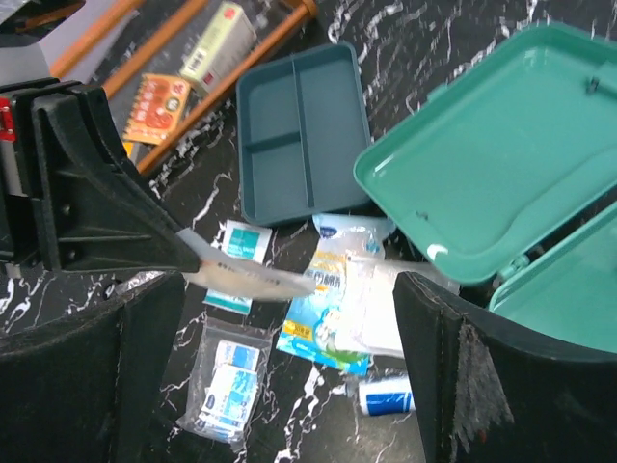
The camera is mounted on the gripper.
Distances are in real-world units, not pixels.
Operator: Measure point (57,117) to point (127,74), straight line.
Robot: 46.0 centimetres
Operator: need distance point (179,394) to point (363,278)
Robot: 24.5 centimetres
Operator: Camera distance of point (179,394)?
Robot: 42.0 centimetres
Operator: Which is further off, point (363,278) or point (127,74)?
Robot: Point (127,74)
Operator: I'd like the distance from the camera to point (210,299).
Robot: 43.8 centimetres
